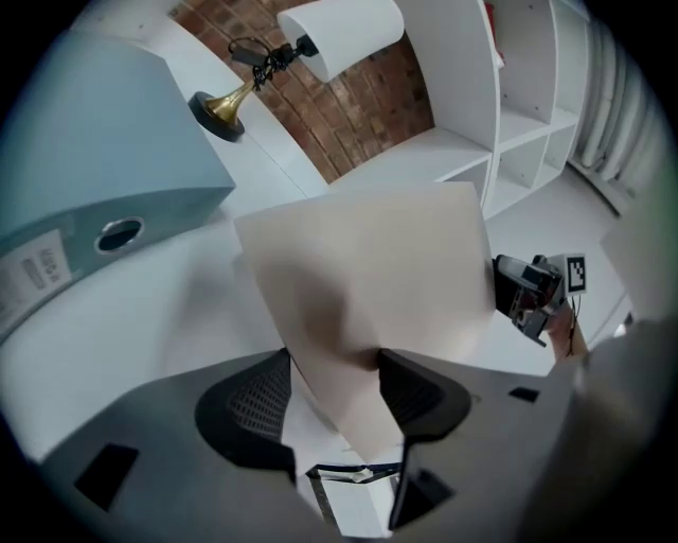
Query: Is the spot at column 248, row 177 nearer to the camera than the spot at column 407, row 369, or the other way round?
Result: The spot at column 407, row 369.
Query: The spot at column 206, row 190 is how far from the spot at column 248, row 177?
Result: 0.199 m.
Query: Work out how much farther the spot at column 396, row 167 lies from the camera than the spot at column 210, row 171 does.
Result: 0.289 m.
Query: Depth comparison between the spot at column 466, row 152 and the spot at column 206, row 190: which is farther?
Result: The spot at column 466, row 152.
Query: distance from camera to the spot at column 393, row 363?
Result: 0.076 m.
